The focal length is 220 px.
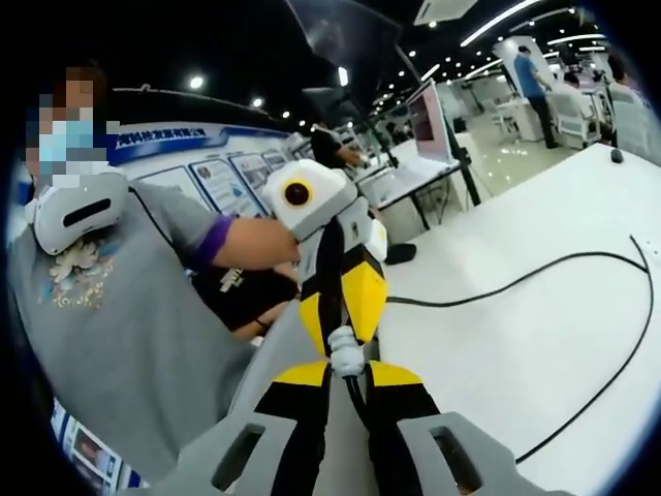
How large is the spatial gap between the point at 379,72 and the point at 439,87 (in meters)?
1.642

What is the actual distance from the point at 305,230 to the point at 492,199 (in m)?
0.601

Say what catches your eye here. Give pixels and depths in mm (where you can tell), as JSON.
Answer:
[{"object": "gland", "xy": [346, 354], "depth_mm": 110}, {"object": "black cable", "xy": [356, 397]}]

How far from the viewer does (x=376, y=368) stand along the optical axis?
10.1cm

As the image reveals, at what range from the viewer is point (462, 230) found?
0.509 m

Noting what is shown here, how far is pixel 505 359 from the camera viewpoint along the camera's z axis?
213mm

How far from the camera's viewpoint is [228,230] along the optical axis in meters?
0.354

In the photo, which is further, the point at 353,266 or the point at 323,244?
the point at 323,244

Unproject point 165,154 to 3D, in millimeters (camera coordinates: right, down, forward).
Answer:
(-1485, -879, 1249)

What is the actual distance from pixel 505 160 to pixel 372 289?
3844 mm

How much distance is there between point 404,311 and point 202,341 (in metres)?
0.357

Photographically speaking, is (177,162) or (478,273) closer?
(478,273)

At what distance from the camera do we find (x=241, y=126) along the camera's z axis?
2.602 m

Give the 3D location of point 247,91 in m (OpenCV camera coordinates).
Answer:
(-1.335, -2.376, 2.232)

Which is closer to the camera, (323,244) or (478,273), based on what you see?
(323,244)

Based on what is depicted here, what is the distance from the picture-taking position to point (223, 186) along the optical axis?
185.5 cm

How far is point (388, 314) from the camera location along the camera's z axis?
42.9 centimetres

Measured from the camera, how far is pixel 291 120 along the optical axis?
401.6 centimetres
